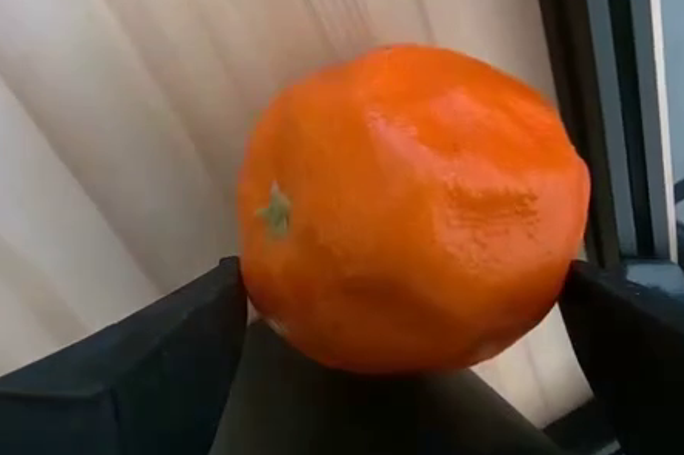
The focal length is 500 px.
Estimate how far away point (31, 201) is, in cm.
12.5
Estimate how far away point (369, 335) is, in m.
0.086
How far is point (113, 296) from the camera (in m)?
0.142
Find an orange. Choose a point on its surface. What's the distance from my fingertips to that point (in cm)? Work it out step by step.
Where the fingertips would meet: at (411, 279), depth ≈ 10.9 cm
Orange: at (414, 184), depth ≈ 7.8 cm
Forward = object depth - fingertip depth = 7.8 - 10.9 = -3.1 cm
Right of the fingertips ≈ -0.3 cm
Down from the fingertips ≈ -2.0 cm
Straight-line distance = √(forward² + right² + down²) = √((-3.1)² + (-0.3)² + (-2.0)²) = 3.7 cm
